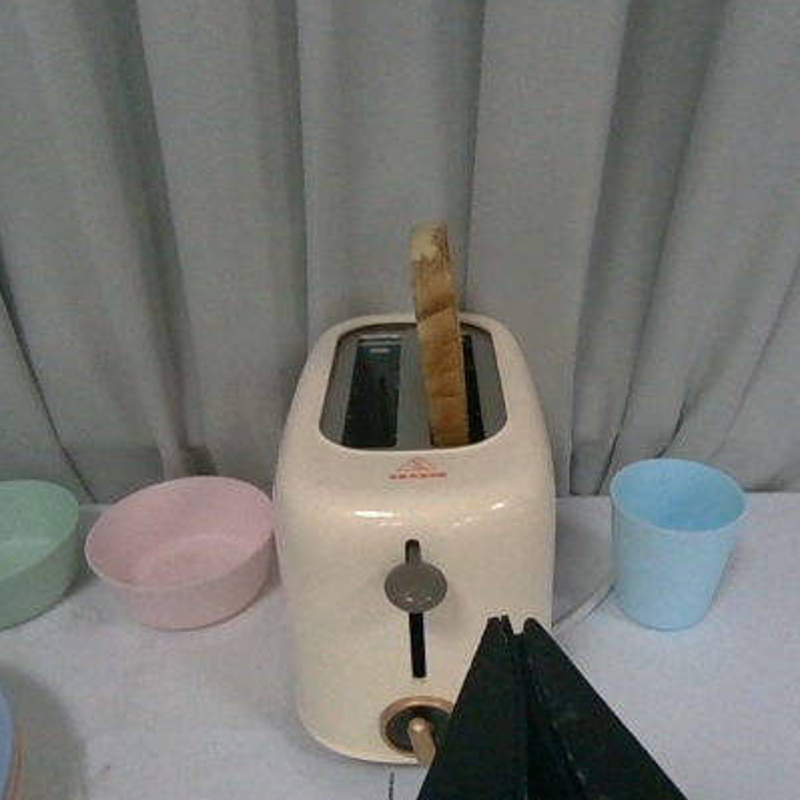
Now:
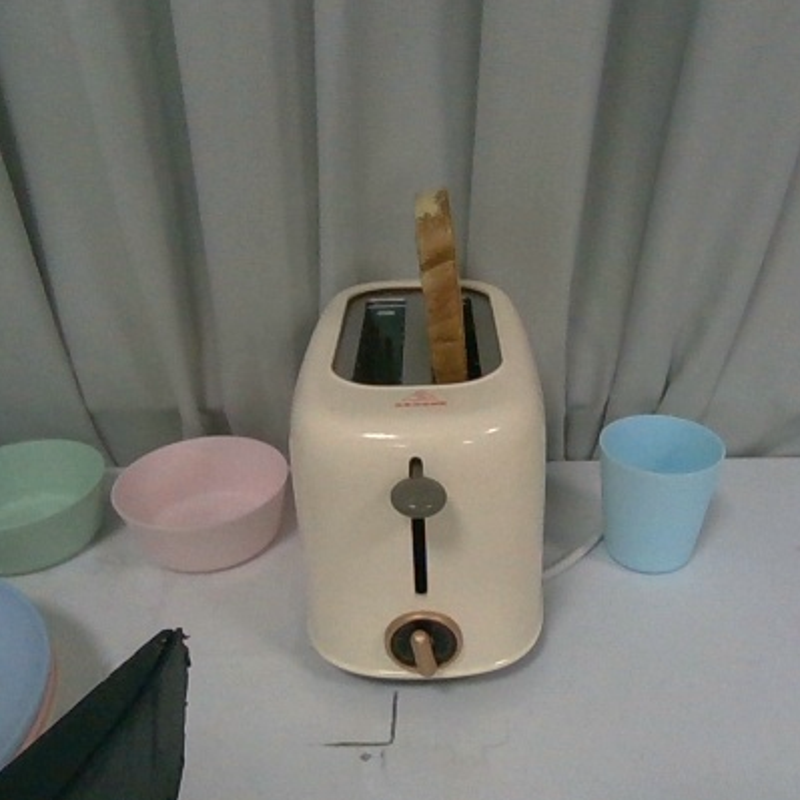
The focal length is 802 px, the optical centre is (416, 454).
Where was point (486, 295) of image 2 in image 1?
[488, 333]
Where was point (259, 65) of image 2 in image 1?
[238, 85]
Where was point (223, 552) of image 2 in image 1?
[206, 608]
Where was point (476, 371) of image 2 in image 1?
[478, 428]
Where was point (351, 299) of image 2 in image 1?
[342, 338]
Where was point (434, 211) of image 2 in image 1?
[431, 253]
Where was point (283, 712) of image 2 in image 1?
[270, 799]
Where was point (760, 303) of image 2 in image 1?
[782, 336]
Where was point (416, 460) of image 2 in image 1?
[412, 542]
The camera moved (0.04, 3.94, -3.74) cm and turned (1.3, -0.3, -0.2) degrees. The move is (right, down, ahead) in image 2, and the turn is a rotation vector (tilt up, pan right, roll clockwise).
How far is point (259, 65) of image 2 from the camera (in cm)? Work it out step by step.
Match in image 1: (238, 85)
Lens distortion: small
Corrected for the turn = (238, 85) rotated by (-1.3, 0.3, 0.2) degrees = (245, 107)
Parallax in y = 107 - 65 = 42 px
Pixels from centre = 107 - 454 = -347 px
Depth = (focal length × move down - pixels from centre × move ahead) / parallax = (802 × 3.94 - (-347) × (-3.74)) / 42 = (3159.88 - 1297.78) / 42 = 1862.1 / 42 = 44.3 cm
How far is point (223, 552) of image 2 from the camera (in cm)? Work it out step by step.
Match in image 1: (206, 608)
Lens distortion: small
Corrected for the turn = (206, 608) rotated by (-1.3, 0.3, 0.2) degrees = (209, 626)
Parallax in y = 626 - 552 = 74 px
Pixels from centre = 626 - 454 = 172 px
Depth = (focal length × move down - pixels from centre × move ahead) / parallax = (802 × 3.94 - 172 × (-3.74)) / 74 = (3159.88 - (-643.28)) / 74 = 3803.16 / 74 = 51.4 cm
